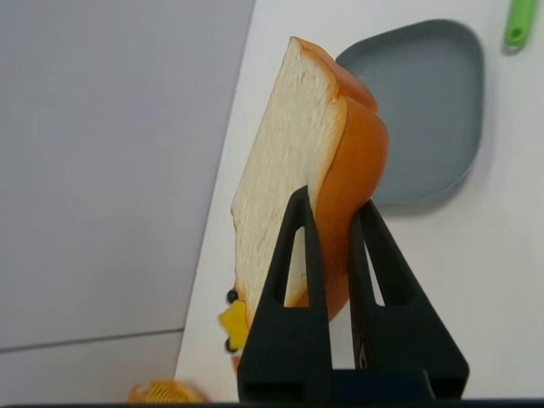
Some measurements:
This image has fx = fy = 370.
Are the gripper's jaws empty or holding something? The jaws are holding something between them.
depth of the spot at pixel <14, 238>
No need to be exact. 30 centimetres
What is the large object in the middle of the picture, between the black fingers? It is a slice of bread with an orange-brown crust.
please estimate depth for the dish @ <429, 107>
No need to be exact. 27 centimetres
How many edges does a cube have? A cube has twelve edges.
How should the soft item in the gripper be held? Gently, without squeezing it flat.
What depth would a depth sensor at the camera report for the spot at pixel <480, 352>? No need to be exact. 22 centimetres
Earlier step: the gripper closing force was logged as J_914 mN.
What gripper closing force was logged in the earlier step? The logged gripper closing force was J_914 mN.
